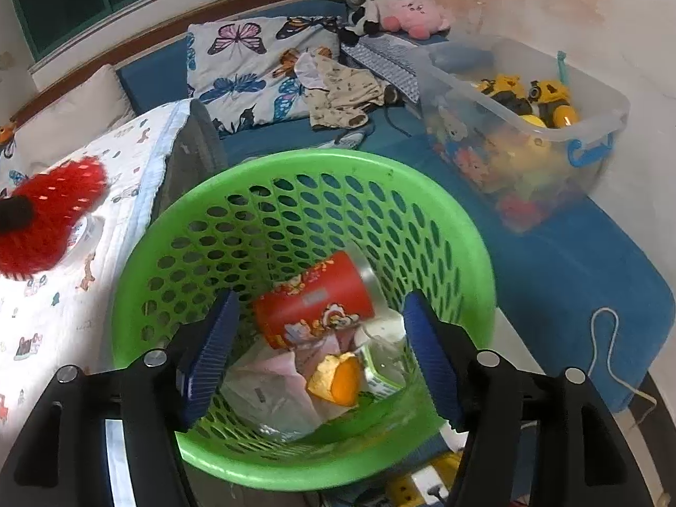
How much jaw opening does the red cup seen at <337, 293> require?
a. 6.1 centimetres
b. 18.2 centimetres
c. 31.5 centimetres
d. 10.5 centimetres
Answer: a
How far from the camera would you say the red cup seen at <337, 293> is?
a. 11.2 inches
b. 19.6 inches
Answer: a
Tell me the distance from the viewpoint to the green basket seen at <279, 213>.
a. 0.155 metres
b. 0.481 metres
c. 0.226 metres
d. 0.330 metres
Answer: d
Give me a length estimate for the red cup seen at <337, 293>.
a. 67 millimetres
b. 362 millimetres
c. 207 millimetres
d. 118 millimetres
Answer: d
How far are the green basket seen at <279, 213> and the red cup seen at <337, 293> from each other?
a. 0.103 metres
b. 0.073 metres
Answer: a
